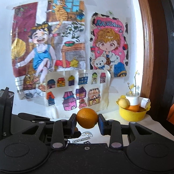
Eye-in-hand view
The orange at <87, 118> has a depth from the camera of 5.0 inches.
Point <44, 31> lies at roughly 15.1 inches from the camera.
The camera depth at point <145, 78> is 21.5 inches.
The camera sees point <165, 64> at a depth of 20.9 inches.
